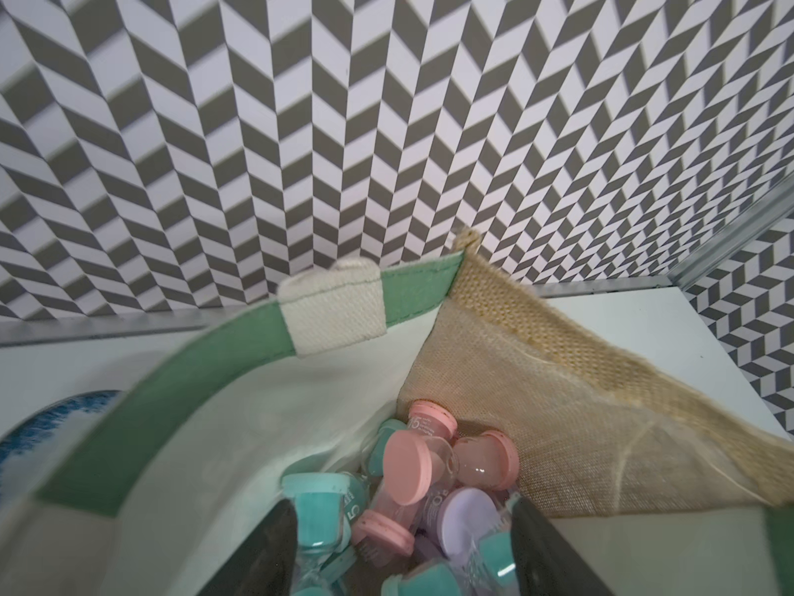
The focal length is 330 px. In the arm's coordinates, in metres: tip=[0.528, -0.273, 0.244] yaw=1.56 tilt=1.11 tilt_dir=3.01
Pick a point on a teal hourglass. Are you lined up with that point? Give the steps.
Teal hourglass: pixel (320, 510)
Spot straight below the gripper: (332, 536)
Offset right in the picture ≈ -0.008 m
Offset up in the picture ≈ 0.012 m
Picture right, in the arm's axes = (cos(yaw), sin(yaw)) = (cos(1.56), sin(1.56)) = (0.011, 1.000)
Picture up, in the arm's axes = (-sin(yaw), cos(yaw)) = (-1.000, 0.011)
Move = offset right × picture right + offset up × picture up = -0.008 × (0.011, 1.000) + 0.012 × (-1.000, 0.011) = (-0.012, -0.008) m
Goal = tip + move = (0.528, -0.273) + (-0.012, -0.008) = (0.516, -0.281) m
Distance to move = √((-0.012)² + (-0.008)²) = 0.014 m
Lined up (within 0.02 m)? 0.014 < 0.02, so yes
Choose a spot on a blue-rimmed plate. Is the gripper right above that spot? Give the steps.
Blue-rimmed plate: pixel (14, 453)
Spot straight below the gripper: (332, 536)
Offset right in the picture ≈ -0.227 m
Offset up in the picture ≈ 0.050 m
Picture right, in the arm's axes = (cos(yaw), sin(yaw)) = (cos(1.56), sin(1.56)) = (0.011, 1.000)
Picture up, in the arm's axes = (-sin(yaw), cos(yaw)) = (-1.000, 0.011)
Move = offset right × picture right + offset up × picture up = -0.227 × (0.011, 1.000) + 0.050 × (-1.000, 0.011) = (-0.052, -0.226) m
Goal = tip + move = (0.528, -0.273) + (-0.052, -0.226) = (0.476, -0.499) m
Distance to move = √((-0.052)² + (-0.226)²) = 0.232 m
Lined up (within 0.02 m)? 0.232 ≥ 0.02, so no
